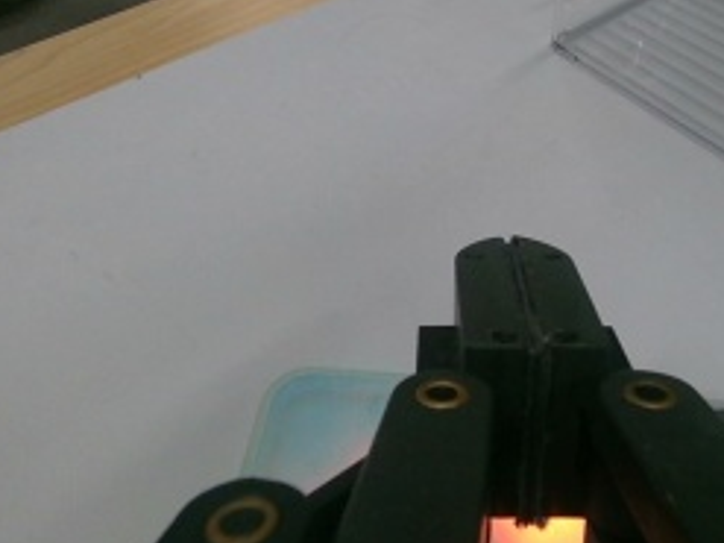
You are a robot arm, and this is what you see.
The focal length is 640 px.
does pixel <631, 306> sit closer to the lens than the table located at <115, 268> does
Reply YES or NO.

YES

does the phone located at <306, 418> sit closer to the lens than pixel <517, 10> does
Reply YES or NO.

YES

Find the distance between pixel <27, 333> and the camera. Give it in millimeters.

Approximately 211 mm.

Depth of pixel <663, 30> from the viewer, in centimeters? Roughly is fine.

27 cm or so.

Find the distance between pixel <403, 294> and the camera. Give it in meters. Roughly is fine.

About 0.20 m from the camera.

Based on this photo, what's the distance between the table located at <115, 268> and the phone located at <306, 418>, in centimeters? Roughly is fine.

My estimate is 9 cm.

